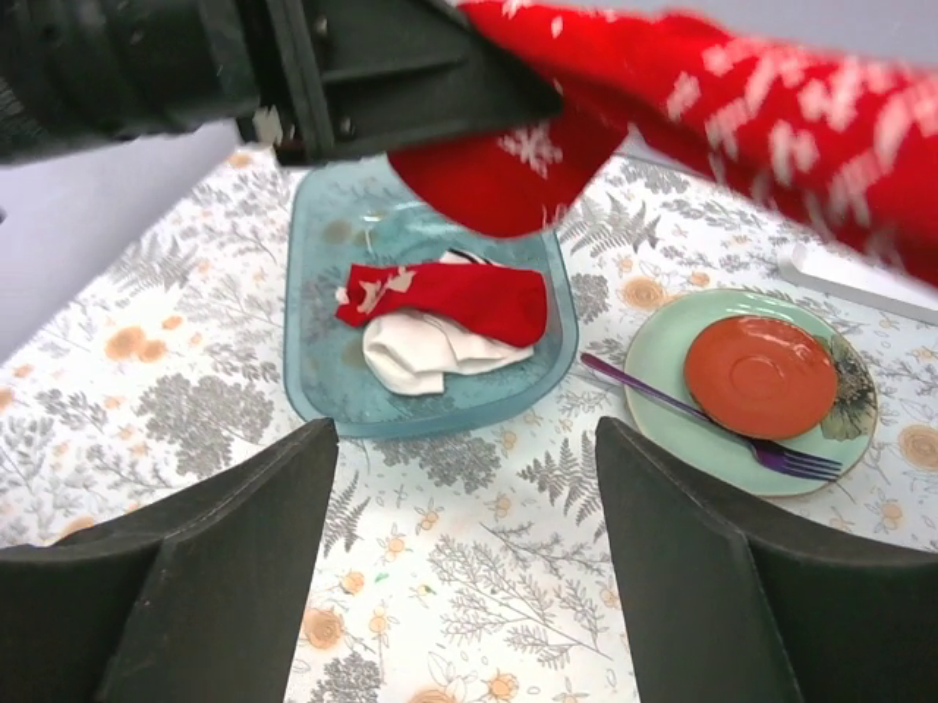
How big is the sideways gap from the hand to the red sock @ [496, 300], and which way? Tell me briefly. Measured sideways from the fingers, the position of the red sock @ [496, 300] is 1.0 inches right.
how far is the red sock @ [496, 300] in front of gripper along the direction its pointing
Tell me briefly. The approach depth from the fingertips to the red sock @ [496, 300] is about 12.3 inches.
